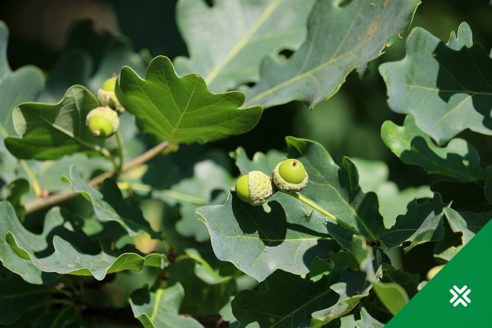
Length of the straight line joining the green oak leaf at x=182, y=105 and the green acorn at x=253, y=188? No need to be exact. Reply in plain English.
I get 6 cm.
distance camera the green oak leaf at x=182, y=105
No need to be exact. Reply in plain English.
About 34 cm.
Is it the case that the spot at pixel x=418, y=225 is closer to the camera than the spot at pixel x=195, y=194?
yes
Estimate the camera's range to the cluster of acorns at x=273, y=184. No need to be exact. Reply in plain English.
It's roughly 31 cm from the lens.
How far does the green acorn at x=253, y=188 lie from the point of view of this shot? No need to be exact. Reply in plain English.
About 30 cm from the camera.
